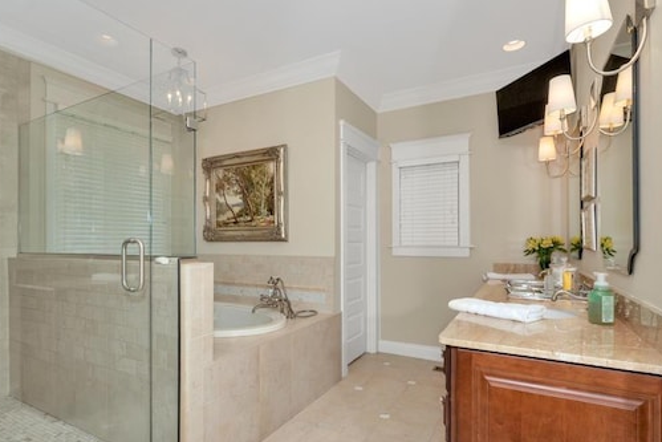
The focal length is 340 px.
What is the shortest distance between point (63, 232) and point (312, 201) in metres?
1.86

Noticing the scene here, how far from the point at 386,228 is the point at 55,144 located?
296 cm

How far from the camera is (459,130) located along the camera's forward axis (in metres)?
3.54

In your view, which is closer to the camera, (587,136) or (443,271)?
(587,136)

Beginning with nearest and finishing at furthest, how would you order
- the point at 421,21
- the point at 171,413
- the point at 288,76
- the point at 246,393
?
the point at 171,413 → the point at 246,393 → the point at 421,21 → the point at 288,76

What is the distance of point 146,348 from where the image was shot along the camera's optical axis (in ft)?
5.52

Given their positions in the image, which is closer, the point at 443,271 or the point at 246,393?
the point at 246,393

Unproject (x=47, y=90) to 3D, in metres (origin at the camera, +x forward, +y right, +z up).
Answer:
(2.18, -1.83, 0.83)

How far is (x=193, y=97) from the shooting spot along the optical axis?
7.12 ft

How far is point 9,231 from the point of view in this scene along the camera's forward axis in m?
2.06

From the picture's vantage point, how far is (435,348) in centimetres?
346

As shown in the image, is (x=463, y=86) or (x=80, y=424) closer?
(x=80, y=424)

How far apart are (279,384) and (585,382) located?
1753mm

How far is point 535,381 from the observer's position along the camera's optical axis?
103 centimetres

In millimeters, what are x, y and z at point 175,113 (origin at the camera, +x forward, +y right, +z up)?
(2030, -925, 632)

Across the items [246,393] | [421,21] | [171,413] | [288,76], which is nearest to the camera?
[171,413]

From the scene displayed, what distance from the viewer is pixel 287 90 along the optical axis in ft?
10.8

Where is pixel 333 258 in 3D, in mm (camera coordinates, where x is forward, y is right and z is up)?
(3019, 18, -339)

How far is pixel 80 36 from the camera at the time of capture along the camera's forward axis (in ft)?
6.97

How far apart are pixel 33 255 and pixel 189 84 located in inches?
59.7

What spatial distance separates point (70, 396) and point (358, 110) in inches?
128

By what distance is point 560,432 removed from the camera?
3.19ft

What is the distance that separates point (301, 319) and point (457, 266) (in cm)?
169
